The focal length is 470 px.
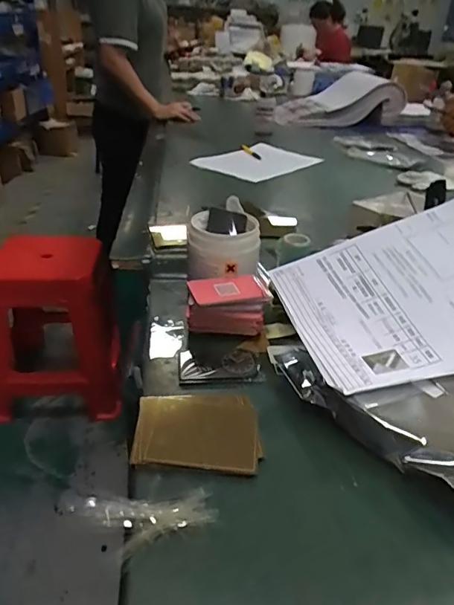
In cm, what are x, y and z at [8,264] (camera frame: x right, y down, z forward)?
(-59.7, -10.3, 128.6)

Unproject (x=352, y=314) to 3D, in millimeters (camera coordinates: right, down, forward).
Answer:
(137, 13, 514)

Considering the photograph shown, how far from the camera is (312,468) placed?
406 millimetres

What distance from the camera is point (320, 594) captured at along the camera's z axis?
0.318 metres

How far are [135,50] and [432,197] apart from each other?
3.866ft

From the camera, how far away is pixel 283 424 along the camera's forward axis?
44.6 centimetres

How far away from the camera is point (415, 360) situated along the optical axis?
18.20 inches

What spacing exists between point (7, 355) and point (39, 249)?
0.408m

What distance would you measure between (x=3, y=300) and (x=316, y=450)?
1.139 meters

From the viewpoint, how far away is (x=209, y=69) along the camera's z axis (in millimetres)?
2393

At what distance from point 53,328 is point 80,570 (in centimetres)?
95.0

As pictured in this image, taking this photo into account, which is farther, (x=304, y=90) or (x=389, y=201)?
(x=304, y=90)

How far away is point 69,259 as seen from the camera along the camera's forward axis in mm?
1390

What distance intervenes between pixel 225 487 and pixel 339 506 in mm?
93

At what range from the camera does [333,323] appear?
508 millimetres

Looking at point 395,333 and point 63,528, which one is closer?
point 395,333

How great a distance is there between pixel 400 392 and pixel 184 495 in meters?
0.213

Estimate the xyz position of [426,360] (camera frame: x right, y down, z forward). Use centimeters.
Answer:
(19.5, 5.6, 46.0)

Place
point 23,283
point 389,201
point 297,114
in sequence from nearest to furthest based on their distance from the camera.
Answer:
point 389,201
point 23,283
point 297,114

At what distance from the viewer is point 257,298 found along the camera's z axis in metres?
0.543

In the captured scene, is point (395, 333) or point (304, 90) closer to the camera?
point (395, 333)

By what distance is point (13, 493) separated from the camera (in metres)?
1.176

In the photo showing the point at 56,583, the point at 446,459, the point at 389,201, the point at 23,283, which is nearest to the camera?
the point at 446,459
